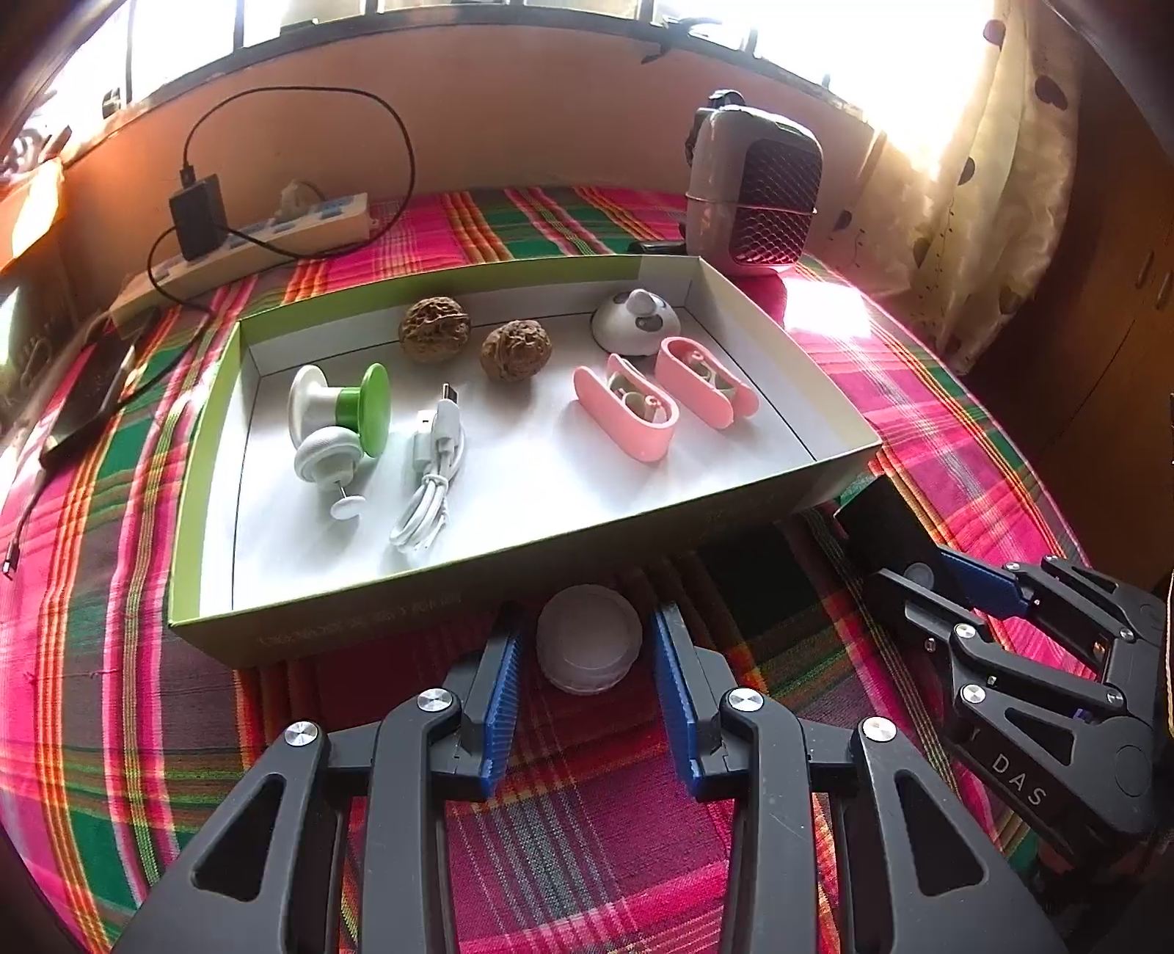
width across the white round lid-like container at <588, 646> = 2.8 centimeters.
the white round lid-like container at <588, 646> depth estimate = 11.1 centimeters.
